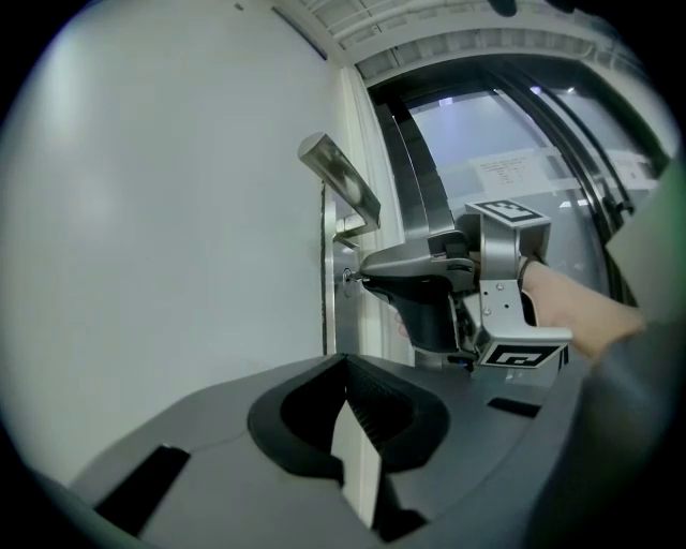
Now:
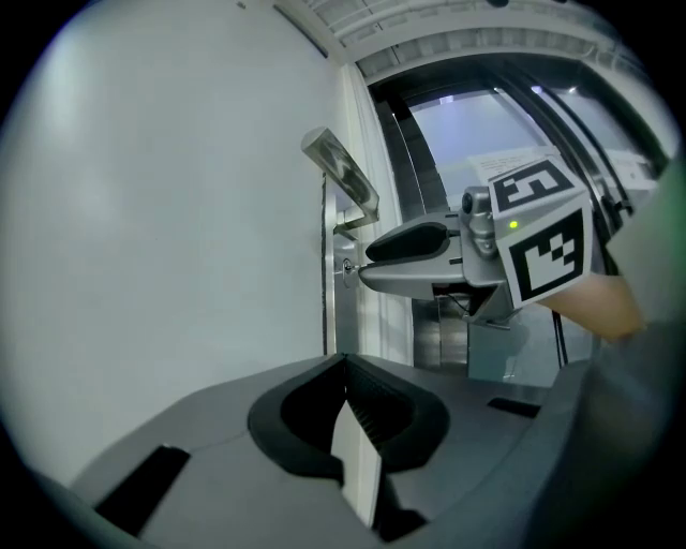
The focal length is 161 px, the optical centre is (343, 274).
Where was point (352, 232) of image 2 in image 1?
[352, 239]
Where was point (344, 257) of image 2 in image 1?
[344, 266]
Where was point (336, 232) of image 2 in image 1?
[335, 240]
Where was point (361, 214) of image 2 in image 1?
[362, 222]
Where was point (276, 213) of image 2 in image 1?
[272, 224]
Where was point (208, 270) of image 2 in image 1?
[202, 289]
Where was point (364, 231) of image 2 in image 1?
[365, 238]
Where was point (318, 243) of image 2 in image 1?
[318, 253]
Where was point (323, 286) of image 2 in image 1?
[322, 292]
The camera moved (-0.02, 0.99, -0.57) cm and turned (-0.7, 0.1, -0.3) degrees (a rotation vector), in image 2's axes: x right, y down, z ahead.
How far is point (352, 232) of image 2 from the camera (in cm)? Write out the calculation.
Match in image 1: (352, 239)
Lens distortion: small
With the camera's turn undone = (352, 239) rotated by (0.7, -0.1, 0.3) degrees = (352, 237)
Parallax in y = 237 - 232 = 5 px, too small to triangulate
Depth: about 22.4 cm
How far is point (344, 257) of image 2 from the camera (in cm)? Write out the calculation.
Match in image 1: (344, 266)
Lens distortion: small
With the camera's turn undone = (344, 266) rotated by (0.7, -0.1, 0.3) degrees = (344, 264)
Parallax in y = 264 - 257 = 7 px, too small to triangulate
Depth: about 20.3 cm
